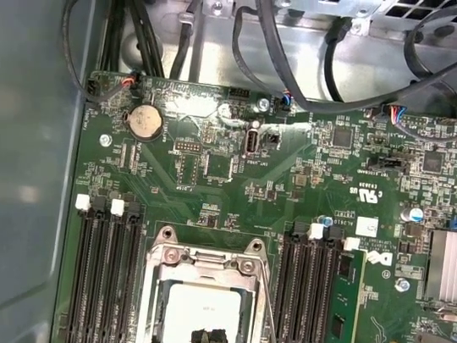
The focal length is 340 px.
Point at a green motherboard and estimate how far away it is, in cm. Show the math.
Position in the image: (232, 167)
Edges: (65, 238), (430, 242)
Apparent size = √((430 - 65)² + (242 - 238)²) = 365 px
Actual size ≈ 22.7 cm
Distance = focal length · actual size / apparent size = 340 · 22.7 / 365 = 21.1 cm
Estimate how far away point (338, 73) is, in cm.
22.2
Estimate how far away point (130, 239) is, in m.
0.20
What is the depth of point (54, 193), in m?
0.19
